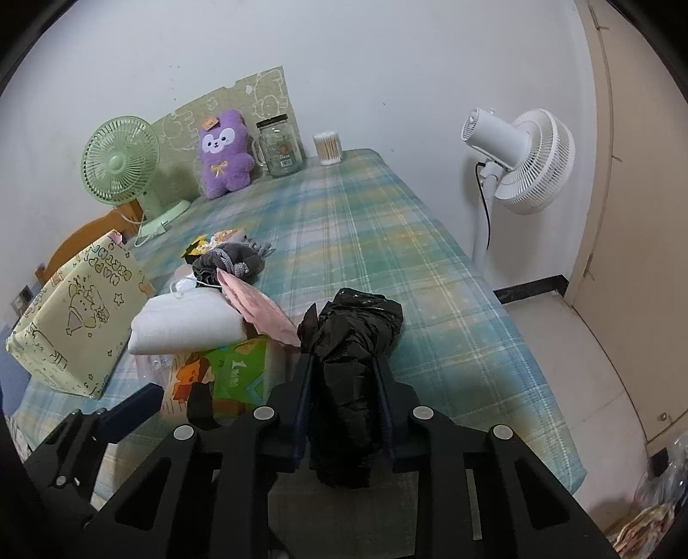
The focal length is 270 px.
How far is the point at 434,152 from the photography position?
2.098 feet

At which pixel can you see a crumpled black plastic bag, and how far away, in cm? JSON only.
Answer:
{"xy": [357, 327], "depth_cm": 12.7}

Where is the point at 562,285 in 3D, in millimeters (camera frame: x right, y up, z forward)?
(1089, 52, 971)

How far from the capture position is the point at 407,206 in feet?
0.95

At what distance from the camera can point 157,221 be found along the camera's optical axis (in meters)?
0.55

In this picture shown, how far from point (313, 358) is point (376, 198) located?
271 millimetres

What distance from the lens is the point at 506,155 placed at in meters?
0.46

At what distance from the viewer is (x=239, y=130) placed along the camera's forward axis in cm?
52.4

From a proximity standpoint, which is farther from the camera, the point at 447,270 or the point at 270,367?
the point at 447,270

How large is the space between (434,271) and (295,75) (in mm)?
641

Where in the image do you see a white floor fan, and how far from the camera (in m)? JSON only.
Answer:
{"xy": [516, 159], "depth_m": 0.455}

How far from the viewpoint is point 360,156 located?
54.7 cm

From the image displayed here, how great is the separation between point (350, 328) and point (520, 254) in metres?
1.07

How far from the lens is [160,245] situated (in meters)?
0.43

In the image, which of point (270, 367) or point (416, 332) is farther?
point (416, 332)

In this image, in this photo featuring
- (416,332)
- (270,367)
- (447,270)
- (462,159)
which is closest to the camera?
(270,367)

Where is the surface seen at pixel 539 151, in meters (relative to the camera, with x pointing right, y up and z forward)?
(0.428, 0.315, 0.390)

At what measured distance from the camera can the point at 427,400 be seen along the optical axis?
0.400ft

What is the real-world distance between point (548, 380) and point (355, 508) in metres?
1.04
